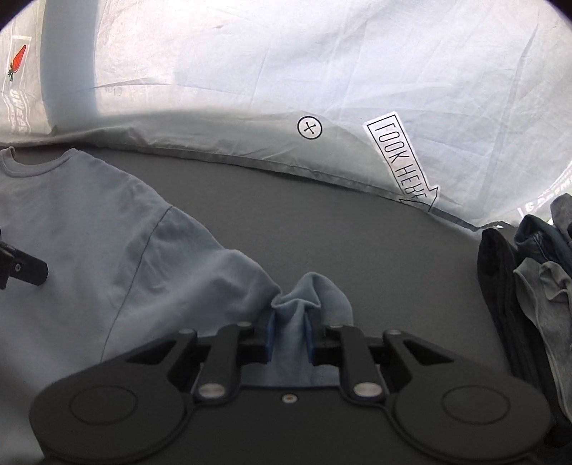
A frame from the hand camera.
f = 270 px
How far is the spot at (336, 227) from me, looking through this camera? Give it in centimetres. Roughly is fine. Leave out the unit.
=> 26
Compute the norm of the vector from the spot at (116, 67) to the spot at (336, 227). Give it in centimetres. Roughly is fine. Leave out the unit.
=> 30
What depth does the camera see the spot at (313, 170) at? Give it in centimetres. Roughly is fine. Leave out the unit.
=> 30
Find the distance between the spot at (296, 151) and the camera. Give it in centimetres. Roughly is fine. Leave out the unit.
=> 30
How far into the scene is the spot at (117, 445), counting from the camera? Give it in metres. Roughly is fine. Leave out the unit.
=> 0.03
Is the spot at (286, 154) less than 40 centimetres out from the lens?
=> Yes.
